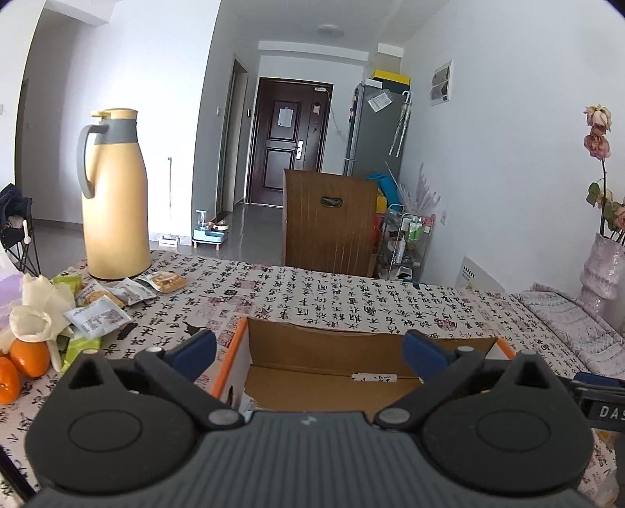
Determine whether the jug near (113, 195) or the spot at (435, 76) is closer to the camera.
=> jug near (113, 195)
The spot at (336, 103) closer than the bench near (351, 289)? Reply YES or NO.
=> NO.
From this vantage point, how far off is the spot at (400, 232), in meters?
=> 2.03
Let me know the depth of the spot at (422, 330). Use meters.
=> 0.46
Does the spot at (245, 148) lie beyond 6 m of the camera? Reply YES or NO.
=> NO.
Need the farther of the spot at (262, 179) and the spot at (243, 77) from the camera.
=> spot at (262, 179)
Tell me the distance between the jug near (113, 195) and the bench near (351, 289). Use meters.
=> 0.49
